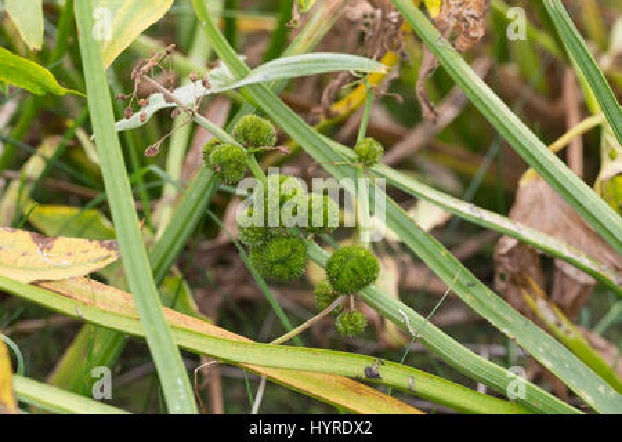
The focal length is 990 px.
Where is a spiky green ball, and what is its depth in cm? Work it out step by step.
Pixel: (281, 257)
Opposite edges: (250, 260), (306, 256)
Span in the image = sqrt((306 - 250)**2 + (260 - 256)**2) = 56 px
True span ~ 1.7 cm
Depth = focal length * true span / span in the image = 990 * 1.7 / 56 = 30.1 cm
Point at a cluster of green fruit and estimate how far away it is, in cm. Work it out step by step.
Pixel: (286, 234)
Opposite edges: (234, 129), (364, 328)
Span in the image = sqrt((364 - 234)**2 + (328 - 129)**2) = 238 px
True span ~ 7.5 cm
Depth = focal length * true span / span in the image = 990 * 7.5 / 238 = 31.2 cm
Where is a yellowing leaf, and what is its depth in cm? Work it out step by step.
Pixel: (286, 377)
Opposite edges: (38, 283), (419, 413)
Span in the image = sqrt((419 - 38)**2 + (413 - 283)**2) = 403 px
True span ~ 13.0 cm
Depth = focal length * true span / span in the image = 990 * 13.0 / 403 = 31.9 cm
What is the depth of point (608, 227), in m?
0.34
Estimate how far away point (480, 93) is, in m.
0.35
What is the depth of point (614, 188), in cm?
40.2
